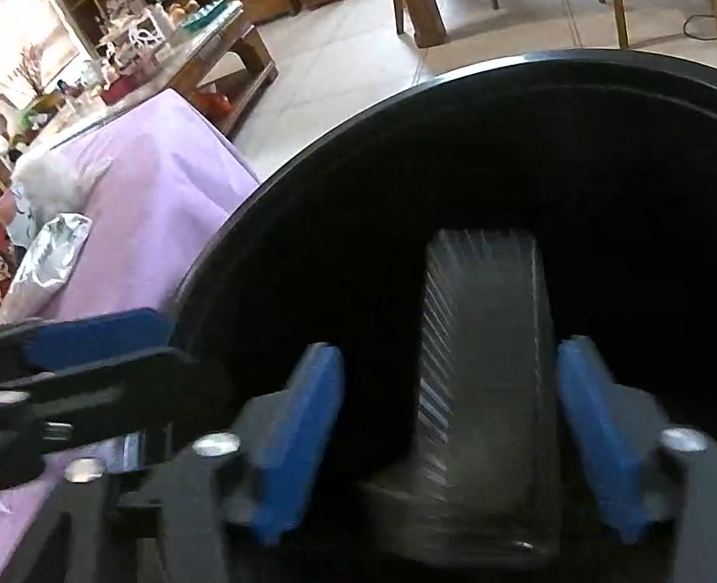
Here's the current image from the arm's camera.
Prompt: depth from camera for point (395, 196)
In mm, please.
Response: Looks like 224 millimeters.

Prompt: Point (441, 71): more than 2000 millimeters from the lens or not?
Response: no

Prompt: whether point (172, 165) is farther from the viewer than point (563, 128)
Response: yes

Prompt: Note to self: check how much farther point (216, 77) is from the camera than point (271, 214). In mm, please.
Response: Around 1973 millimeters deeper.

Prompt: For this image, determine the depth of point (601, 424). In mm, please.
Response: 83 millimeters from the camera.

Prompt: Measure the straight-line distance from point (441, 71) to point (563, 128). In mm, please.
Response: They're about 1585 millimeters apart.

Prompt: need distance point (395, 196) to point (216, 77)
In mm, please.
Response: Around 2347 millimeters.

